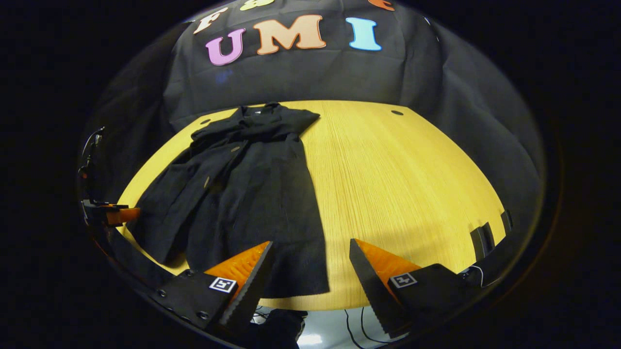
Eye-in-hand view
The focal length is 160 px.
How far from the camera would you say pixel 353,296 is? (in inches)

about 4.8 inches

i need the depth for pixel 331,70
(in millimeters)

about 569 millimeters

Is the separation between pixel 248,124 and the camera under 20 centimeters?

no

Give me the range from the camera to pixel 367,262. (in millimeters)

about 102 millimeters

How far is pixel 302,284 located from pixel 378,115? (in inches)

about 22.9 inches

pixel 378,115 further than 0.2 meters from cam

yes

